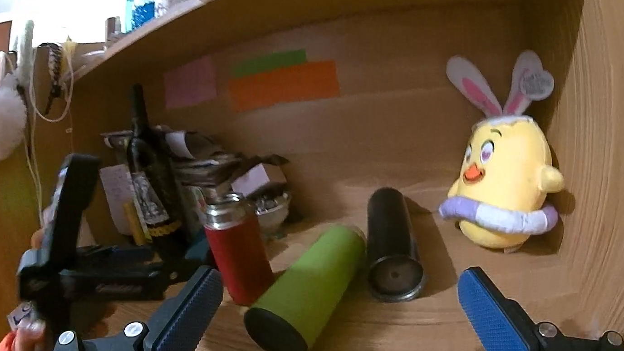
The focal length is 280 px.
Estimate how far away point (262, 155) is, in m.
0.522
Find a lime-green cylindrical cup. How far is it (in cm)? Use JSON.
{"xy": [287, 319], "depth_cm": 20.7}
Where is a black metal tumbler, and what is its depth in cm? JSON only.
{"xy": [395, 276], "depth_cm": 28.8}
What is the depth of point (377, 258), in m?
0.281
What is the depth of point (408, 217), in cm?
36.6
